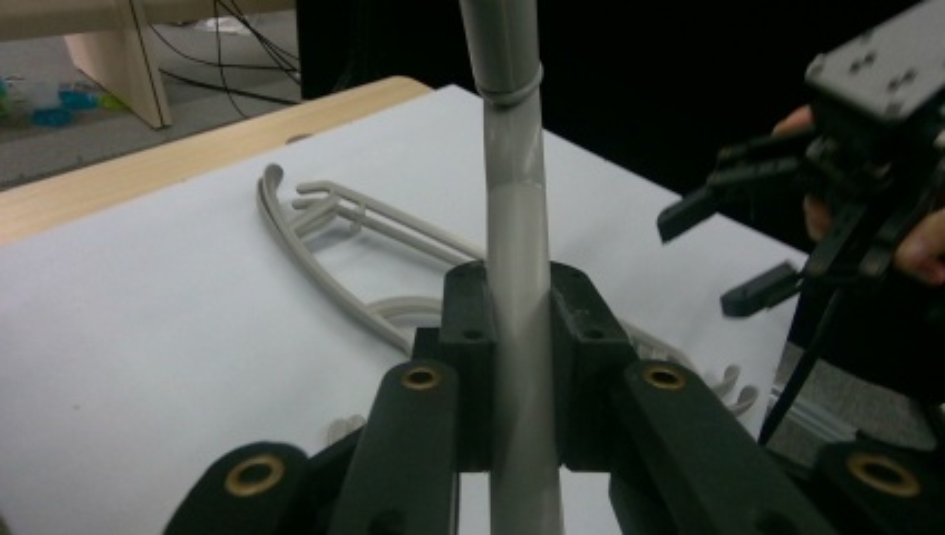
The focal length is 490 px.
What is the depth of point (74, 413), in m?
0.27
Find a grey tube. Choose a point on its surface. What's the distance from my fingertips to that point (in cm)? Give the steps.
Where the fingertips would meet: pixel (513, 299), depth ~ 11.4 cm
Grey tube: pixel (518, 335), depth ~ 9.3 cm
Forward = object depth - fingertip depth = 9.3 - 11.4 = -2.1 cm
Right of the fingertips ~ -0.1 cm
Down from the fingertips ~ 0.6 cm
Total distance = sqrt(forward**2 + right**2 + down**2) = sqrt((-2.1)**2 + (-0.1)**2 + 0.6**2) = 2.2 cm
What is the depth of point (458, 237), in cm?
41.4
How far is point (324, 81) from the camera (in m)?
1.55
